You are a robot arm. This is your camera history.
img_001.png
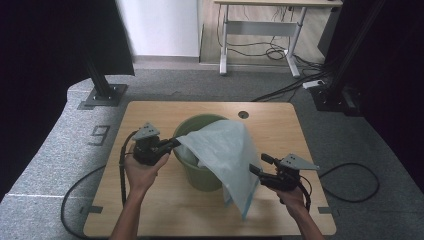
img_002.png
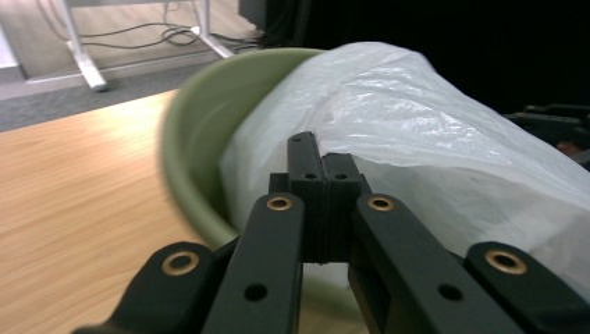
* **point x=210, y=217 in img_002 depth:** 11.9 centimeters
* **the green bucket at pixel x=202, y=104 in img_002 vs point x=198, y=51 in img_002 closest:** The green bucket at pixel x=202, y=104 in img_002
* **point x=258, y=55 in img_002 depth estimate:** 23.3 centimeters
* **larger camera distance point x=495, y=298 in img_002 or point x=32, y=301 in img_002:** Point x=32, y=301 in img_002
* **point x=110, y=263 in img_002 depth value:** 29.5 centimeters
